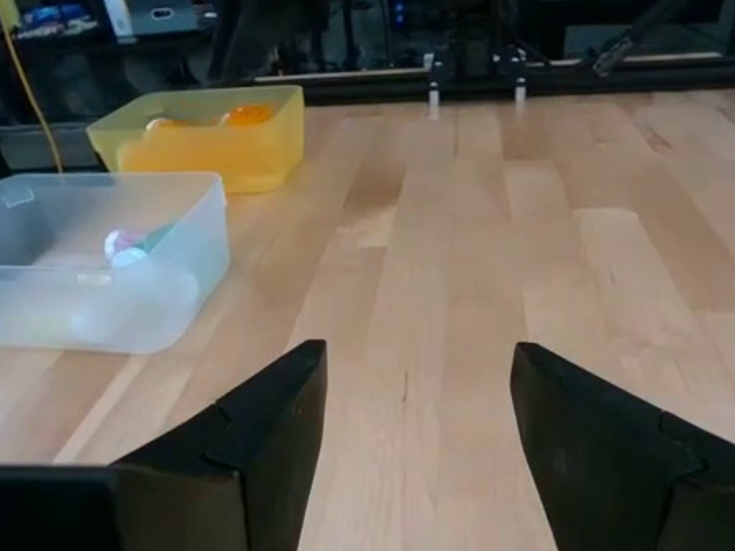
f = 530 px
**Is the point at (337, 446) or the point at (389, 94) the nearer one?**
The point at (337, 446)

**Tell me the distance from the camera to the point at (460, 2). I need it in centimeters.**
63.1 centimetres

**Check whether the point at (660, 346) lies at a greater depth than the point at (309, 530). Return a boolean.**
True

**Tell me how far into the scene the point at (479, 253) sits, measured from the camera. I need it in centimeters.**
38.7 centimetres

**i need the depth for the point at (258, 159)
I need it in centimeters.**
48.8 centimetres

